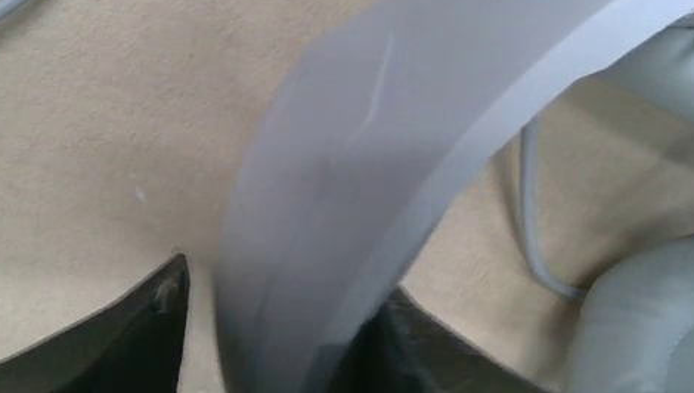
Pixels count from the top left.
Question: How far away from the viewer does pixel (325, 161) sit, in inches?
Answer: Around 4.4 in.

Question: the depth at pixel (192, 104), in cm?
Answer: Looks like 16.3 cm.

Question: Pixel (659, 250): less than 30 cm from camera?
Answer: Yes.

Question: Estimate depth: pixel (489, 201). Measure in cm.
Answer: It's roughly 20.5 cm from the lens.

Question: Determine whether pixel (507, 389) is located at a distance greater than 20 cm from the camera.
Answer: No.

